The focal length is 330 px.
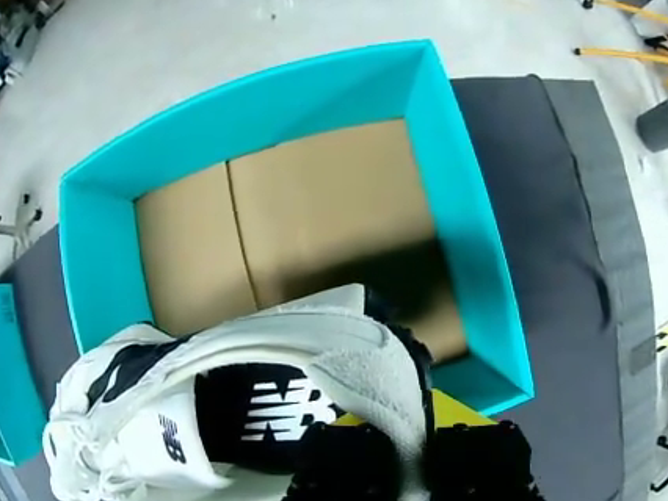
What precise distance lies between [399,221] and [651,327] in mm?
427

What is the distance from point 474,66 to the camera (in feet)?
3.736

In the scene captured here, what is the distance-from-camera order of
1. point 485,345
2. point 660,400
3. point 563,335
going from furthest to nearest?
point 660,400 → point 563,335 → point 485,345

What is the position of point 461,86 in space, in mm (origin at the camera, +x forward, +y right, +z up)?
(355, 148, 210)

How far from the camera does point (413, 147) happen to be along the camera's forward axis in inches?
13.68

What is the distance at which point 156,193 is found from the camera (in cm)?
37.0

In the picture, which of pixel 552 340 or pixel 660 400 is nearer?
pixel 552 340

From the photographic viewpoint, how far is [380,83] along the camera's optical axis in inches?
10.73

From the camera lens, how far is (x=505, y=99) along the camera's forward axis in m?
0.350

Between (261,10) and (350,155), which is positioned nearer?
(350,155)

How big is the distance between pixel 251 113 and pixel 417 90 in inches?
6.06

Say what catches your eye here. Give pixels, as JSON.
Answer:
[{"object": "shoe", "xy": [228, 426]}]

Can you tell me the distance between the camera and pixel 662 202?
39.08 inches

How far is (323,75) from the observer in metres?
0.244

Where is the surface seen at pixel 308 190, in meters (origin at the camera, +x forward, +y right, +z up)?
(0.354, -0.029, 0.065)

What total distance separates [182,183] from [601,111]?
584 millimetres

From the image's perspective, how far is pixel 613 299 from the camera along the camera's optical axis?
32.1 cm

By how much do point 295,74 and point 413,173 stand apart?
174mm
